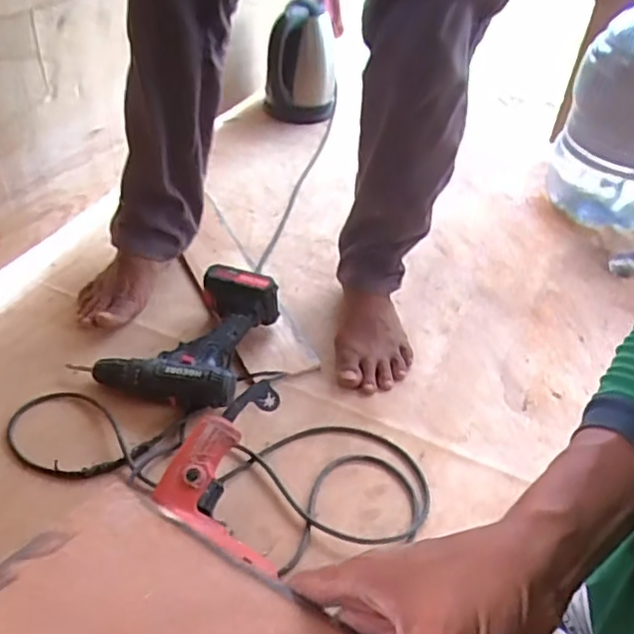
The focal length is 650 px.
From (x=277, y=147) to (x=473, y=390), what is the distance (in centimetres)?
64.9

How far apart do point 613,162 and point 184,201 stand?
707 mm

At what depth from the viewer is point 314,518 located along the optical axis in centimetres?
72.2

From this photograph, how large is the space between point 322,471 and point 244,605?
0.440 m

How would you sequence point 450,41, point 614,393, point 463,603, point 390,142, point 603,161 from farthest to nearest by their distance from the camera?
point 603,161 > point 390,142 > point 450,41 > point 614,393 > point 463,603

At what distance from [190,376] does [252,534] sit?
0.210 m

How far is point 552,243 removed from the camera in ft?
3.789

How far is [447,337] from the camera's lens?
38.02 inches

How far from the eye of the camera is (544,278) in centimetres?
107.3

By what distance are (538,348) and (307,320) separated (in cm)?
34.2

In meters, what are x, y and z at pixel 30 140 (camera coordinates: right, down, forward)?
(-0.408, -0.252, 0.914)

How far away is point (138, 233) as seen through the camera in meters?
0.902

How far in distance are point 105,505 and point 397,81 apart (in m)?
0.512

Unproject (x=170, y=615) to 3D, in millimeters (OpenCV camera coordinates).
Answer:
(-69, 140, 304)

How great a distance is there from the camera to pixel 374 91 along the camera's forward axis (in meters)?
0.694

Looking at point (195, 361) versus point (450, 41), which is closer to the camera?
point (450, 41)

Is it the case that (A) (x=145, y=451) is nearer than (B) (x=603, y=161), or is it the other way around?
(A) (x=145, y=451)

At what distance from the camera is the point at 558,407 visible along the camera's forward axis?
0.883 m

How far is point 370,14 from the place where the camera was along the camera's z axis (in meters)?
0.620

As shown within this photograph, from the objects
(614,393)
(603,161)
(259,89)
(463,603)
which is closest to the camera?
(463,603)

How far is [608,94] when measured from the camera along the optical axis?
1.066 meters

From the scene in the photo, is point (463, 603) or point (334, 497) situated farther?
point (334, 497)

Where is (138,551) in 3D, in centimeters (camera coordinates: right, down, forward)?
(-9.3, 12.2, 33.6)
